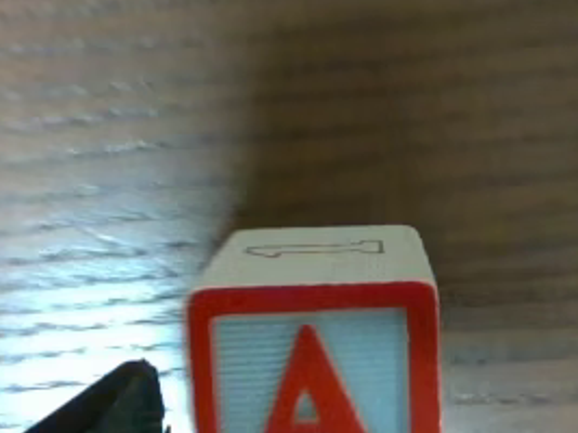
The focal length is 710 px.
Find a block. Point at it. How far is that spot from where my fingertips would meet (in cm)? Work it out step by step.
Where the fingertips would meet: pixel (377, 414), depth ≈ 9.5 cm
Block: pixel (314, 297), depth ≈ 8.2 cm
Ahead = object depth − fingertip depth = 8.2 − 9.5 = -1.3 cm
Right of the fingertips ≈ -0.7 cm
Down from the fingertips ≈ -1.8 cm
Distance = √(ahead² + right² + down²) = √((-1.3)² + (-0.7)² + (-1.8)²) = 2.3 cm
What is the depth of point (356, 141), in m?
0.110
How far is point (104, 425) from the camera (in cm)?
7.9
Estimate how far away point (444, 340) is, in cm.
11.3
